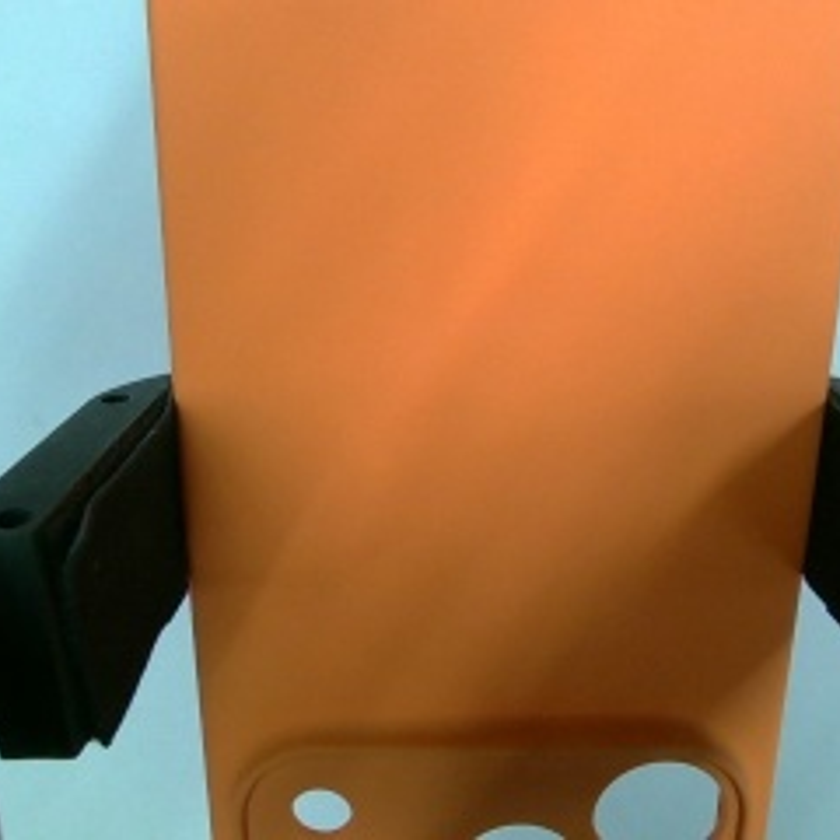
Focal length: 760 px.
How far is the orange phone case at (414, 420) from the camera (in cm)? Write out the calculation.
Physical span ≈ 6.9 cm
Endpoints: (183, 420), (817, 420)
Apparent span = 817 - 183 = 634 px
Distance = focal length * physical span / apparent span = 760 * 6.9 / 634 = 8.3 cm
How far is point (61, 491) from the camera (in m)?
0.07
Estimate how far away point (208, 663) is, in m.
0.09
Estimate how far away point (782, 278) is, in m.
0.08
